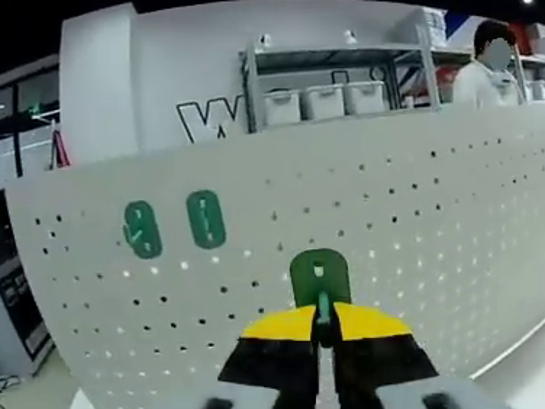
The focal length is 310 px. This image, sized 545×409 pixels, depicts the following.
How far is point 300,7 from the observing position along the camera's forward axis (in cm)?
253.4

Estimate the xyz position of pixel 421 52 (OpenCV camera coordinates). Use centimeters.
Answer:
(131.3, -134.4, 226.6)

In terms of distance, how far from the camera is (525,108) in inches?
10.59

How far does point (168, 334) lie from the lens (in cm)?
24.1

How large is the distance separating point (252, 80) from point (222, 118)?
724 millimetres

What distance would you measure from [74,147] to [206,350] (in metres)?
2.510

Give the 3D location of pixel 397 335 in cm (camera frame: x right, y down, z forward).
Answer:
(3.4, 3.9, 7.8)

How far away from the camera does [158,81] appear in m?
2.423

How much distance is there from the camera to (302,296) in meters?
0.131

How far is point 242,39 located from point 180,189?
2707 mm

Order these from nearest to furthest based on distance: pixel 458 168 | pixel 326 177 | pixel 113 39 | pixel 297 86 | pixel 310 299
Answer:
pixel 310 299
pixel 326 177
pixel 458 168
pixel 113 39
pixel 297 86

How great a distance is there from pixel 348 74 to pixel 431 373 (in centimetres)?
299.7

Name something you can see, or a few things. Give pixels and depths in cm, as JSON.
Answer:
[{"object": "white perforated mounting plate", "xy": [426, 228], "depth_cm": 26.4}, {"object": "green hook", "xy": [321, 279], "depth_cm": 12.9}]

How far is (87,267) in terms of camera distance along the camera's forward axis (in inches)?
8.72

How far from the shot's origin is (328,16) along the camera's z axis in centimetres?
258.9

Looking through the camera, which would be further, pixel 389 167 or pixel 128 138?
pixel 128 138

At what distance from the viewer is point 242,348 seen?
8.1 centimetres

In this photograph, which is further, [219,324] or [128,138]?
[128,138]
